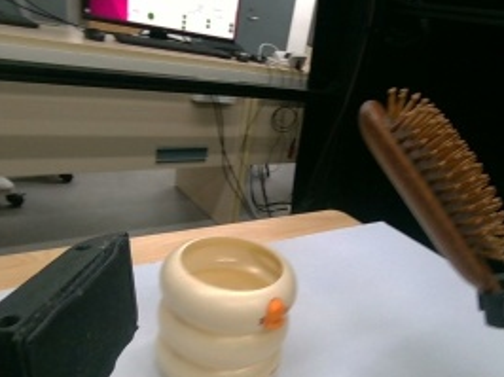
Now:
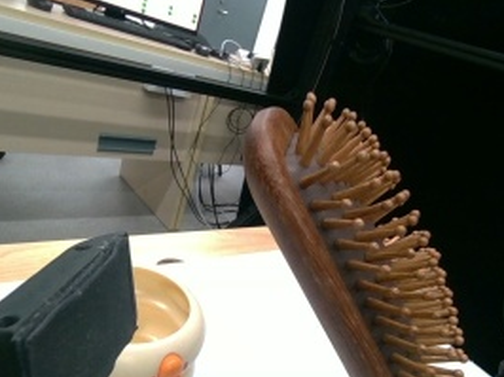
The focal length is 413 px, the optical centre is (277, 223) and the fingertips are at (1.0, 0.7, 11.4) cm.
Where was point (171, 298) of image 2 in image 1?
[261, 262]
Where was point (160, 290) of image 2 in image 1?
[250, 256]
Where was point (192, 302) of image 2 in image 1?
[283, 262]
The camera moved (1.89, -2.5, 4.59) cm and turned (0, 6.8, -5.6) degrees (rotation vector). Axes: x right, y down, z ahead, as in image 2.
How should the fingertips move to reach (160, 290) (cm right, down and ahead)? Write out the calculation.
In image 1: (250, 256)
Lens distortion: small
Corrected for the turn = (250, 256) rotated by (0, -6.8, 5.6) degrees = (197, 251)
Shift in y = 251 − 290 = -39 px
Pixels from centre = 251 − 223 = 28 px
Depth = (focal length × move down − pixels from centre × move ahead) / shift = (413 × (-2.5) − 28 × 4.59) / (-39) = (-1032.5 − 128.52) / (-39) = -1161.02 / (-39) = 29.8 cm
Right of the camera = (x − centre x) × depth / focal length = (160 − 277) × 29.8 / 413 = -8.4 cm
Down from the camera = (y − centre y) × depth / focal length = (290 − 223) × 29.8 / 413 = 4.8 cm
From the fingertips = (right, down, depth) − fingertips = (-8.4, 4.8, 29.8) − (1.0, 0.7, 11.4) = (-9.4, 4.1, 18.4) cm
Between the fingers? no
